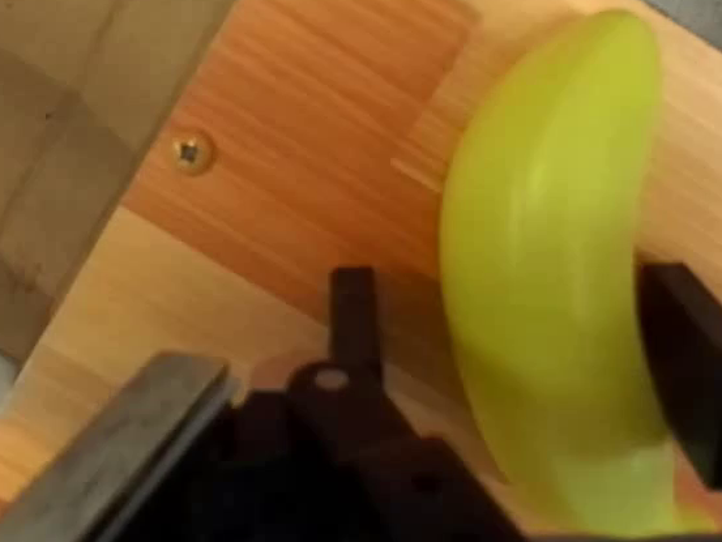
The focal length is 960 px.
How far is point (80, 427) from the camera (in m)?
0.20
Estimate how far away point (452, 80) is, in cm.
18.4
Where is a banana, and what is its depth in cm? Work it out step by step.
Pixel: (549, 260)
Endpoints: (441, 289), (635, 272)
Span in pixels = √((635 - 441)² + (289 - 272)²) = 195 px
True span ≈ 3.3 cm
Depth = focal length · true span / span in pixels = 960 · 3.3 / 195 = 16.2 cm
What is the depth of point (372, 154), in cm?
18.7
